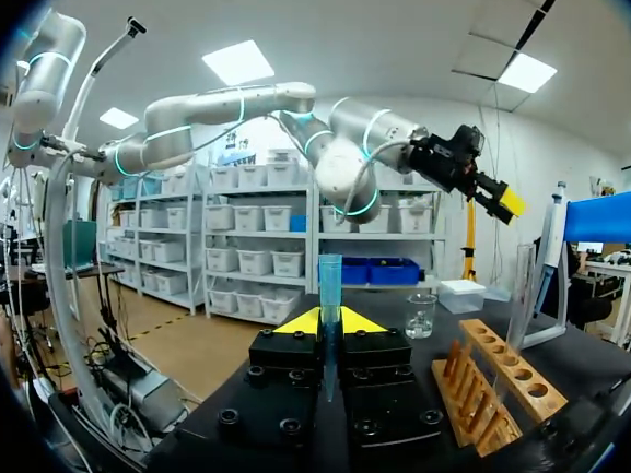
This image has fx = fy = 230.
> How far away from the viewer does point (285, 166) sit? Tell me briefly.
Looks like 6.9 ft.
> Report the depth value at point (206, 291). Tell me briefly.
7.4 ft, roughly.
> Depth reading at point (219, 208)? Tell me briefly.
Looks like 7.0 ft.
> Which one is farther, camera-wise: point (158, 130) or point (261, 196)? Answer in a sentence.
It's point (261, 196).
> Point (277, 70) — depth? Answer in a sentence.
Point (277, 70) sits about 6.5 ft away.
> In this image, is point (282, 186) over 10 ft away from the camera?
No
> Point (206, 291) is how far from point (277, 70)? Tell me briefly.
Around 8.1 ft.
